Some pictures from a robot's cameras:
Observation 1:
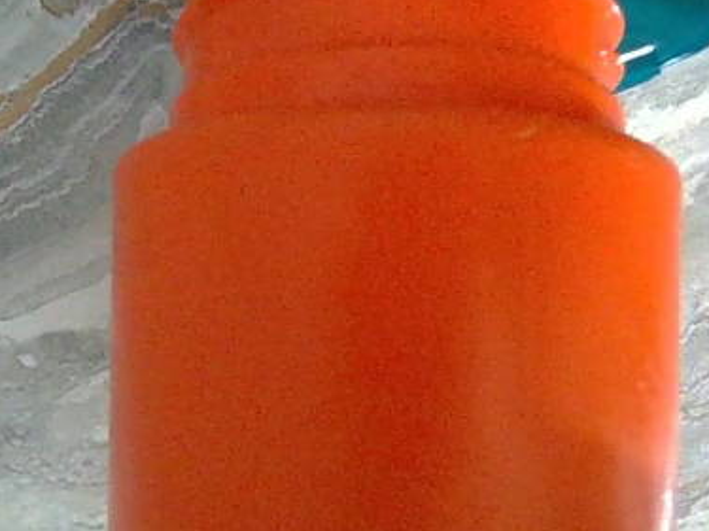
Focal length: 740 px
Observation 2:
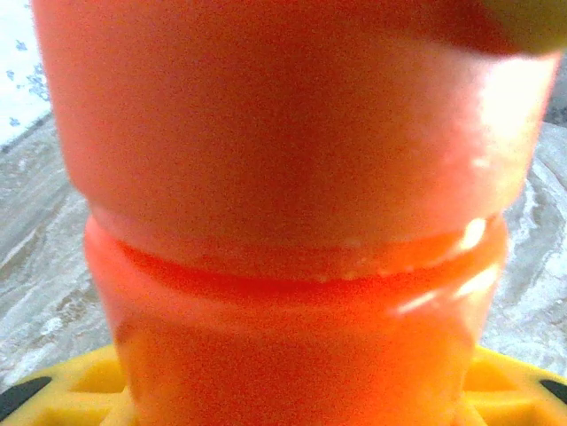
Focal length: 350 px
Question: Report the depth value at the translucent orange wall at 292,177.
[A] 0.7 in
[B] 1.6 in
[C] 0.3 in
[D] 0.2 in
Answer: B

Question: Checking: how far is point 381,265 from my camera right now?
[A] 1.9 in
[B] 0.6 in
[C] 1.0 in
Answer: A

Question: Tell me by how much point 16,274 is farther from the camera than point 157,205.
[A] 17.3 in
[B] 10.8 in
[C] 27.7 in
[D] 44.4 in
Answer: B

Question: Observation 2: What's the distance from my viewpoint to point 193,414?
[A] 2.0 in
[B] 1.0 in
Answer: A

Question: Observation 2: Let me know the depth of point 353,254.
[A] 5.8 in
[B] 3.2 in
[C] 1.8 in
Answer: C

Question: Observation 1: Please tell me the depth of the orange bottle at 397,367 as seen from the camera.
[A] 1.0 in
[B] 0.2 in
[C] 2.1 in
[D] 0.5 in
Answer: C

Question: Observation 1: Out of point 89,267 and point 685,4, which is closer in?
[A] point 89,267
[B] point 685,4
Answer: B

